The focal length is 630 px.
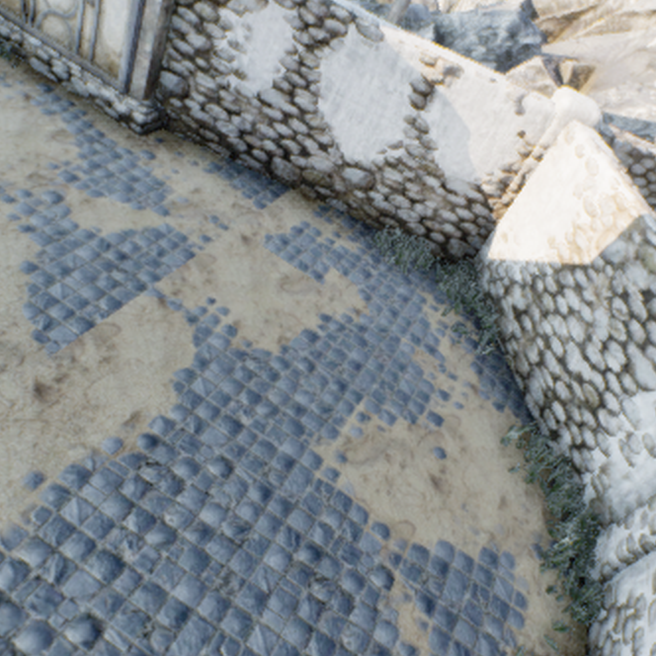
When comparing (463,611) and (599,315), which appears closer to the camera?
(463,611)

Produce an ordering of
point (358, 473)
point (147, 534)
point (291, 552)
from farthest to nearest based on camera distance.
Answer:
1. point (358, 473)
2. point (291, 552)
3. point (147, 534)

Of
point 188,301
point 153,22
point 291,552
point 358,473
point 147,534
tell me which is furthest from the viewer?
point 153,22

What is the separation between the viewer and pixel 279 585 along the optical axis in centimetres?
583

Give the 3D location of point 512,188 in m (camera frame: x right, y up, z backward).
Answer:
(2.98, 2.21, -10.19)

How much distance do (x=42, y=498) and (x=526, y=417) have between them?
6400 mm

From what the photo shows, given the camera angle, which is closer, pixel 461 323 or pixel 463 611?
pixel 463 611

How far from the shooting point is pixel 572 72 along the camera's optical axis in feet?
50.7

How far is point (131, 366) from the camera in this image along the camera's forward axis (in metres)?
6.99

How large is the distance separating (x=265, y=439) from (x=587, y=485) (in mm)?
4250

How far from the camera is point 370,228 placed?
36.3ft

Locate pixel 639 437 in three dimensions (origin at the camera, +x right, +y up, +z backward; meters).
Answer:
(3.72, -1.32, -7.42)

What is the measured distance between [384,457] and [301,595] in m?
2.10

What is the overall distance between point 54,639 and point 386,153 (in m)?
8.15

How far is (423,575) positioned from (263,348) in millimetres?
3302

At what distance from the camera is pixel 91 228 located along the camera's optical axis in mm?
8342

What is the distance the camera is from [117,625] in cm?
508

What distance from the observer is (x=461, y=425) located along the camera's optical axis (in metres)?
8.37

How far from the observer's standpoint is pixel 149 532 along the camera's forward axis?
5727mm

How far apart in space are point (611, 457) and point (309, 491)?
3878mm

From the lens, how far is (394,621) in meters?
6.00

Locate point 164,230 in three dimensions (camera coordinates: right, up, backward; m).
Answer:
(-2.25, 1.33, -8.88)

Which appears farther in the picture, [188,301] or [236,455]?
[188,301]
